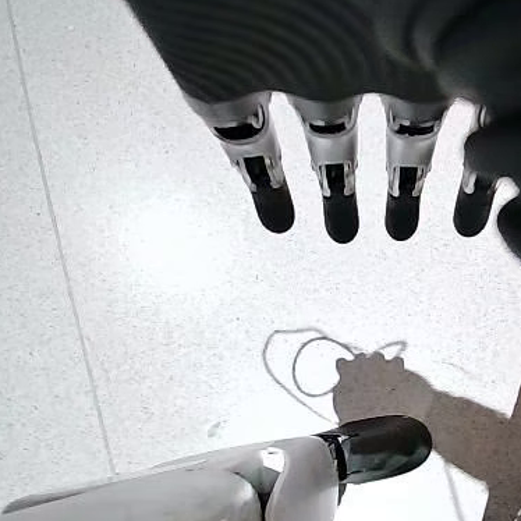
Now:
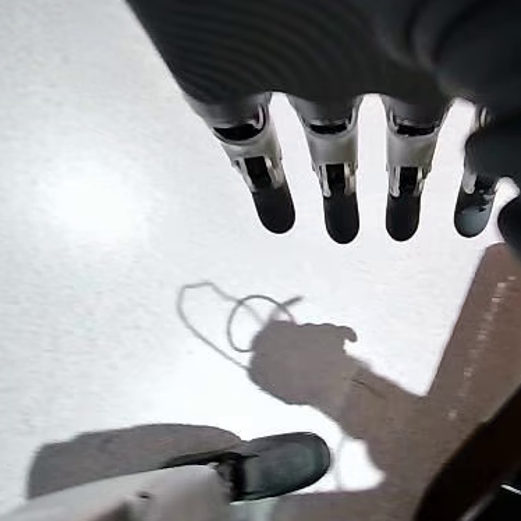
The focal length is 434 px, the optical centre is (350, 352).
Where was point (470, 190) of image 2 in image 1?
on the gripper
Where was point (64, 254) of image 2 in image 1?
[172, 257]
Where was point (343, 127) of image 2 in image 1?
on the gripper
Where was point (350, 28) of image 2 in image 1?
on the gripper
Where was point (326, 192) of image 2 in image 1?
on the gripper
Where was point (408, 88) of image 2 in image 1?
on the gripper
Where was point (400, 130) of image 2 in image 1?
on the gripper
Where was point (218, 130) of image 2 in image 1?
on the gripper
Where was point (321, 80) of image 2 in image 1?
on the gripper
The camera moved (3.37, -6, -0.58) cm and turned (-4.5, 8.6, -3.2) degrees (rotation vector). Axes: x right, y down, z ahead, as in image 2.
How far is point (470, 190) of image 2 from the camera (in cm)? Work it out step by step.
Same point in image 1: it moves with the camera, so can't triangulate
Estimated depth: about 15.3 cm
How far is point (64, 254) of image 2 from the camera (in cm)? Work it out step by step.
Same point in image 1: (172, 257)
Lens distortion: small
With the camera's turn undone = (172, 257) rotated by (4.5, -8.6, 3.2) degrees = (92, 199)
Shift in y = 199 - 254 = -55 px
Pixels from centre = 199 - 352 = -153 px
Depth = (focal length * move down - pixels from centre * move ahead) / shift = (434 * (-6) - (-153) * (-0.58)) / (-55) = (-2604 - 88.74) / (-55) = -2692.74 / (-55) = 49.0 cm
